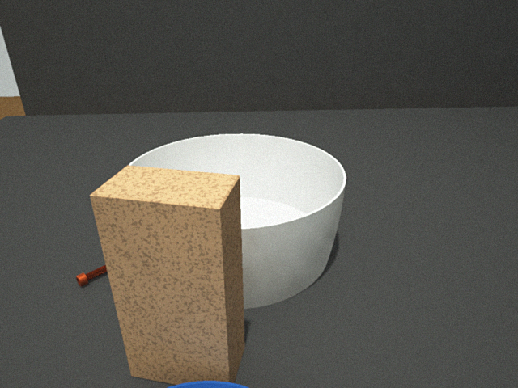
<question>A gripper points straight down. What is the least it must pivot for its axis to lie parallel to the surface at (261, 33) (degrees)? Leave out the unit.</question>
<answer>0</answer>
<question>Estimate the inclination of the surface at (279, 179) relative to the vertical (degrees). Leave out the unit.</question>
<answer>7</answer>
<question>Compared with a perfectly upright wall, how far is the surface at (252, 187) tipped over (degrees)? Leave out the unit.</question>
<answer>8</answer>
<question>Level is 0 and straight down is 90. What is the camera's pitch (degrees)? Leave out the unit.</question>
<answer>28</answer>
